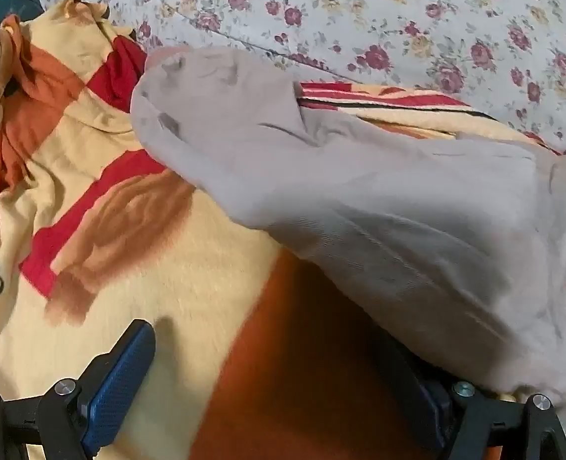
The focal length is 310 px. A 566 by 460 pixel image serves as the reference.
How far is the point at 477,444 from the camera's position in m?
0.047

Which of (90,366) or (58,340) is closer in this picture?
(90,366)

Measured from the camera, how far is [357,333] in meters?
0.114

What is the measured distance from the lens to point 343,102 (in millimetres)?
259

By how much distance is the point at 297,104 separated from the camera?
0.213 meters

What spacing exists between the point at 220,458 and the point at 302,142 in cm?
17.6

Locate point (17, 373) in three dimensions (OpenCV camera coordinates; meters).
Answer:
(-0.126, 0.066, 0.092)

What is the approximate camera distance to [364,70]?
10.65 inches

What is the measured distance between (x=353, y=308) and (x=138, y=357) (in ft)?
0.280

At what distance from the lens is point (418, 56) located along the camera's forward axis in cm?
24.5

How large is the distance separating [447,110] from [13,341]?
1.224 ft

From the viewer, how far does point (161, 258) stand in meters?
0.135

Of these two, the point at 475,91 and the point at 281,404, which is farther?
the point at 475,91

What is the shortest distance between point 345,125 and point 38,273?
225 millimetres

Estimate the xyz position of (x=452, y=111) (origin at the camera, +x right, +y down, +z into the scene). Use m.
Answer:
(0.162, -0.115, 0.245)

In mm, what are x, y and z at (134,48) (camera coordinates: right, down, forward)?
(-171, -220, 287)

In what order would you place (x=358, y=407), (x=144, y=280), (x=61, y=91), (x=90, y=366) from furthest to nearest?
(x=61, y=91)
(x=144, y=280)
(x=358, y=407)
(x=90, y=366)

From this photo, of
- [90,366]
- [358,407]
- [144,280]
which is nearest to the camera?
[90,366]

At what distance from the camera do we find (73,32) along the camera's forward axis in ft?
0.772

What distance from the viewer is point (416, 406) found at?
7.1 cm

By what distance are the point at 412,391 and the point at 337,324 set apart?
0.046 m

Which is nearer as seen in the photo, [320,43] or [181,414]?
[181,414]
